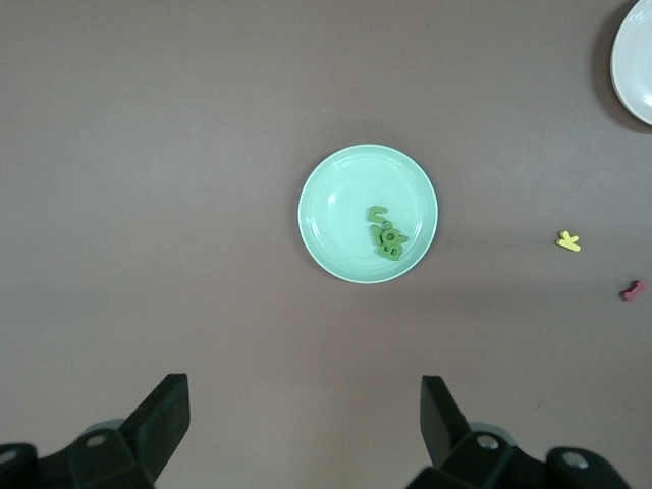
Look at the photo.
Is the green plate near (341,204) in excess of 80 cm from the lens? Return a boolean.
false
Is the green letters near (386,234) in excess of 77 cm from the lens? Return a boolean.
false
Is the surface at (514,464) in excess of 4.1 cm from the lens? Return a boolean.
true
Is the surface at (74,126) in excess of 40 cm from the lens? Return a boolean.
true
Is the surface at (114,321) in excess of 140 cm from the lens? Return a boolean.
false
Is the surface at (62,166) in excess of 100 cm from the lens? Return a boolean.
false
